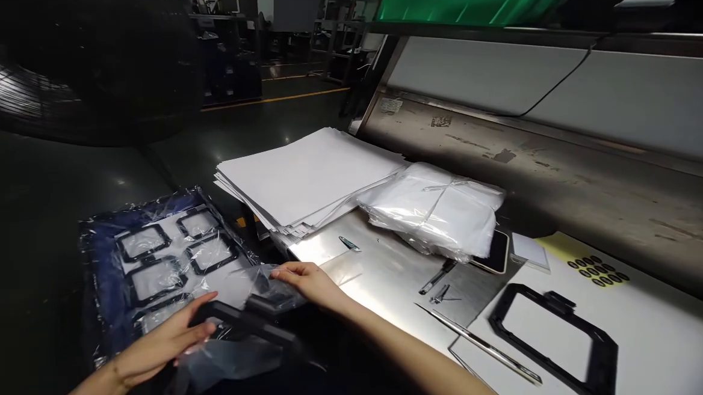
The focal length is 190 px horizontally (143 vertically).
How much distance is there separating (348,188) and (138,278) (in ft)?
2.330

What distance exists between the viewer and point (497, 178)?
679mm

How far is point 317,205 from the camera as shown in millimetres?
453

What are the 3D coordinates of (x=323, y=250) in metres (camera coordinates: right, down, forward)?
(-0.060, 0.153, 0.417)

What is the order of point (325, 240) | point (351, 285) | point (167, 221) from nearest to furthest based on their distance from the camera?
point (351, 285)
point (325, 240)
point (167, 221)

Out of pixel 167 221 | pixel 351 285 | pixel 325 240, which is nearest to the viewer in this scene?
pixel 351 285

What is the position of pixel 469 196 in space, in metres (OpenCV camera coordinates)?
(0.252, -0.004, 0.558)

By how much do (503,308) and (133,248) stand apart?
36.70 inches

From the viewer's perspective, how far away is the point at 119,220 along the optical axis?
420 millimetres

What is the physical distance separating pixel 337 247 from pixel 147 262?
598 mm

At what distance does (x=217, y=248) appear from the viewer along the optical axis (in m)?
0.530

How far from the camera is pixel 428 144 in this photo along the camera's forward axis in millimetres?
682

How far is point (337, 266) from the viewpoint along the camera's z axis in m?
0.384

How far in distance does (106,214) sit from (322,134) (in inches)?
32.93

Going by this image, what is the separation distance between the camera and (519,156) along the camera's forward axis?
2.002ft

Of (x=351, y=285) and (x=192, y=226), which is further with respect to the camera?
(x=192, y=226)

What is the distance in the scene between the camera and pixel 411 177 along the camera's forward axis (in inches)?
22.73

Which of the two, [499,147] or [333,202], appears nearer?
[333,202]

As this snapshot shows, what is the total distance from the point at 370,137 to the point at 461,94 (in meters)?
0.285

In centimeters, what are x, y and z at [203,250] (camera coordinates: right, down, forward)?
(-47.3, 24.0, 51.4)

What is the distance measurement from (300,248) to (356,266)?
120mm

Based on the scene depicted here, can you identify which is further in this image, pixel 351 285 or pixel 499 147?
pixel 499 147

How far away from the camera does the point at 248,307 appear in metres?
0.216
